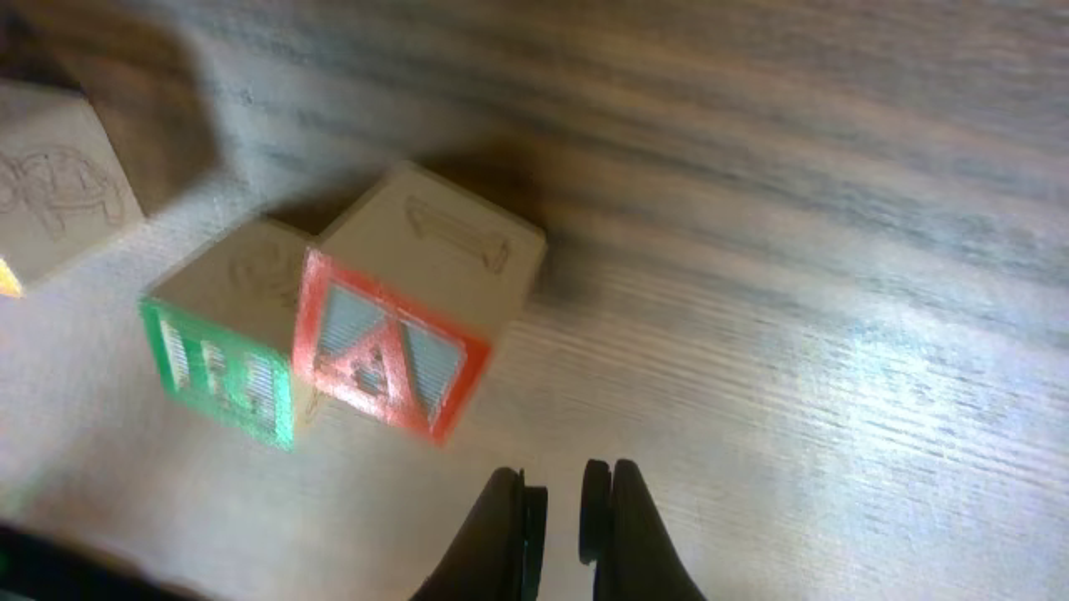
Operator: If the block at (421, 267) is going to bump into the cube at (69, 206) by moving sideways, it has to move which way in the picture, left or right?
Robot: left
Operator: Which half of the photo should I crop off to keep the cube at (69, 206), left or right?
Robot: right
